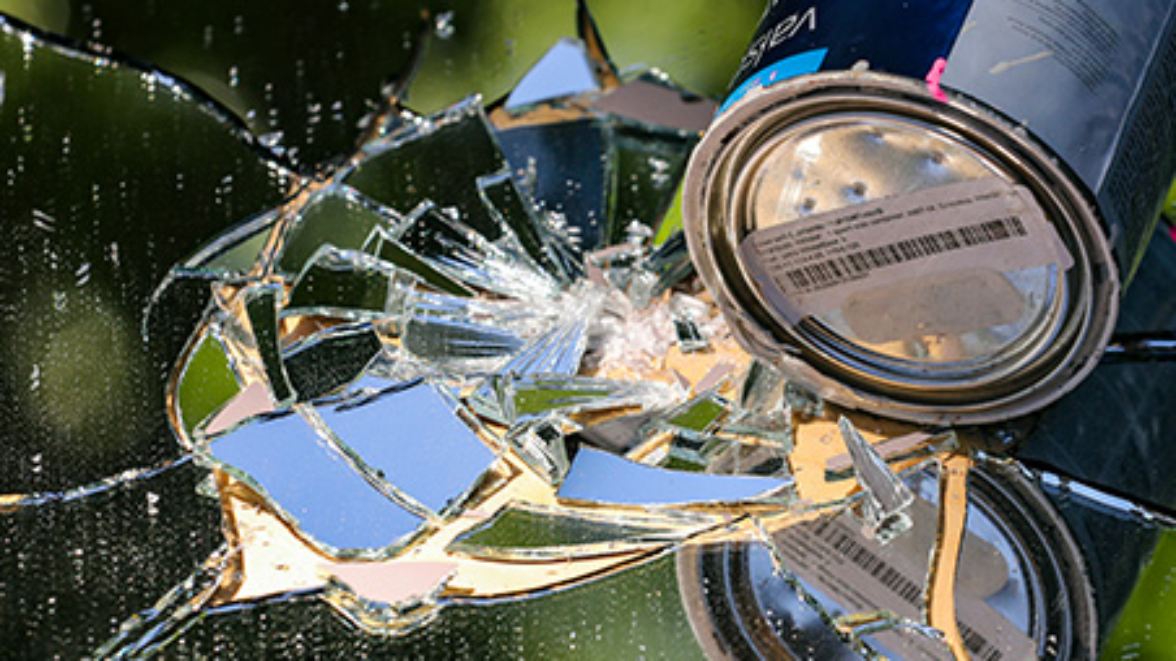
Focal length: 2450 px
How wide should I open the fingers to get around the can rim at <870, 368>? [cm]
11.0
I'd like to know the width of the glass splinter at <878, 487>. [cm]
1.0
Compute the norm of the vector from the metal paint can at <971, 94> to the can rim at <870, 368>. [cm]
8.8
